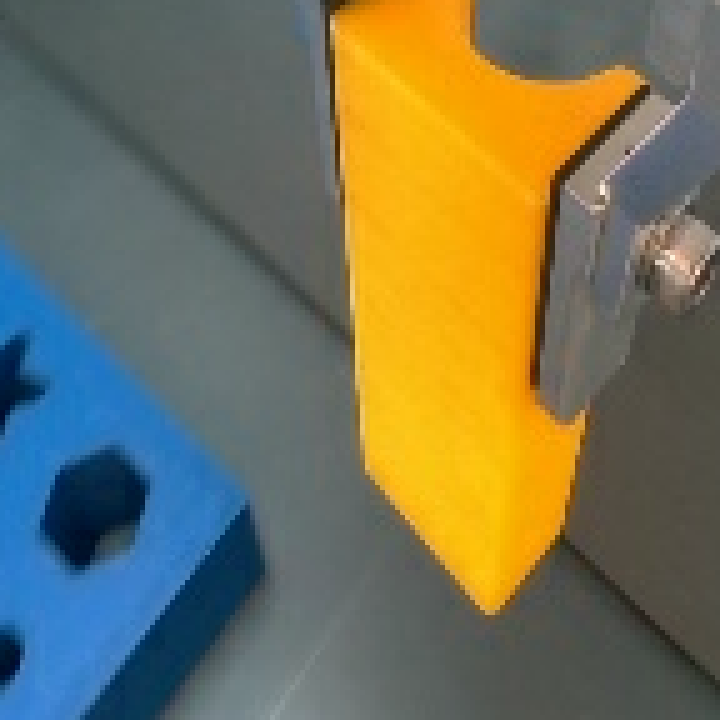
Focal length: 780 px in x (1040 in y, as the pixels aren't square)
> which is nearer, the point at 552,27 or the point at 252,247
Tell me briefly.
the point at 552,27
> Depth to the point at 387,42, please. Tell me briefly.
12.8 cm from the camera.
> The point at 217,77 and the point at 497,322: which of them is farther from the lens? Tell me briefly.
Probably the point at 217,77.
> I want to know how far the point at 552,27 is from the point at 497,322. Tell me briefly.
~24.4 cm
